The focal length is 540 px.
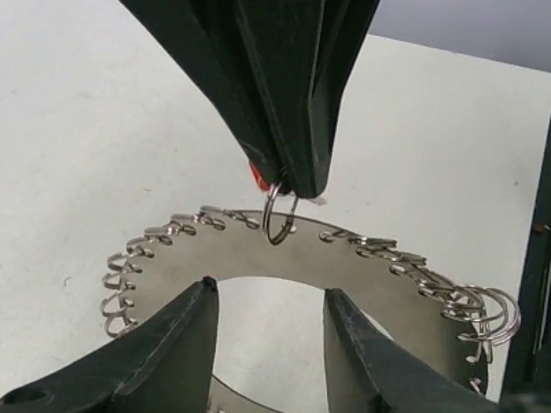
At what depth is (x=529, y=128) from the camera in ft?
1.727

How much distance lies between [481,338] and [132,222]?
344 millimetres

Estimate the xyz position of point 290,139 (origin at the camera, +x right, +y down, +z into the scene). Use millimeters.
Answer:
(4, -15, 126)

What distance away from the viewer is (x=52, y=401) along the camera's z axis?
70 millimetres

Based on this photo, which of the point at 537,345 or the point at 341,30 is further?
the point at 537,345

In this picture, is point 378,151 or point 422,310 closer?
point 422,310

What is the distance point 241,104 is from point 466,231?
0.358m

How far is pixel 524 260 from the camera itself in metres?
0.415

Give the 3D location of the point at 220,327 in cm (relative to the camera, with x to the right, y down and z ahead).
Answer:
(-3.9, 8.5, 37.9)

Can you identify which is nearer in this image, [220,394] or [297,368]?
[220,394]

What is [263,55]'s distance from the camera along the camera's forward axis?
105 millimetres

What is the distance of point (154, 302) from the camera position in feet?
0.615

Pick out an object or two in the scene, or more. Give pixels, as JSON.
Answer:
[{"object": "keyring", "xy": [399, 277]}, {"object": "red-headed key", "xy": [257, 177]}]

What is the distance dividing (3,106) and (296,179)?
523mm

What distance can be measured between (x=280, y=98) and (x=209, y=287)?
0.055m

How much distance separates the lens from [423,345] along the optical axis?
0.165 m

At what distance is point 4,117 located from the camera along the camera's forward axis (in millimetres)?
553

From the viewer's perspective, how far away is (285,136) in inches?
4.96
